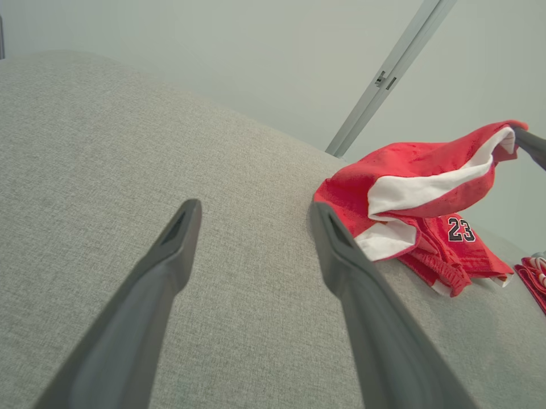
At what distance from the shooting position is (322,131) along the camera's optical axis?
791 millimetres

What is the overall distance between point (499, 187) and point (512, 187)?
0.139 feet

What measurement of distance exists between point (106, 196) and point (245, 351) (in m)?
0.161

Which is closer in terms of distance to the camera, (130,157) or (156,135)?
(130,157)

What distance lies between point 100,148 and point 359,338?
10.62 inches

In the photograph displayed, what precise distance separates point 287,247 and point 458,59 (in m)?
0.724

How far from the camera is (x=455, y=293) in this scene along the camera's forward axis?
0.302 metres

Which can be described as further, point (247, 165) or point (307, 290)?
point (247, 165)

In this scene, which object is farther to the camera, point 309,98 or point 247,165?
point 309,98

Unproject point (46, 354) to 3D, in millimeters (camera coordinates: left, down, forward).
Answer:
(124, 83, 140)

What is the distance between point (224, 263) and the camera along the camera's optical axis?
223 millimetres

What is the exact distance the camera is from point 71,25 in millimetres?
614

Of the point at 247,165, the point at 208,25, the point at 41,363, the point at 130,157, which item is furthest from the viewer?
the point at 208,25

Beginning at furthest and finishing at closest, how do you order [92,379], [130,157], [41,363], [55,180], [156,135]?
[156,135]
[130,157]
[55,180]
[41,363]
[92,379]

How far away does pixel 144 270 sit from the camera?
0.231 ft

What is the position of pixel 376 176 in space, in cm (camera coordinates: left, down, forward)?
(-9.1, -2.5, 25.6)

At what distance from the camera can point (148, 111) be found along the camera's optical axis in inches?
12.89

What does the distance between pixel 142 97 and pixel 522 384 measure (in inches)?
20.99

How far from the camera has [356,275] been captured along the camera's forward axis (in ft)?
0.250

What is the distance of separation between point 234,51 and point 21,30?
1.823 feet

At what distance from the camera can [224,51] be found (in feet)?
2.171

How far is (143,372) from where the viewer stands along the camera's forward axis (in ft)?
0.196

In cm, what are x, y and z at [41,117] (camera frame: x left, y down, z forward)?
(22.4, -8.4, 24.3)
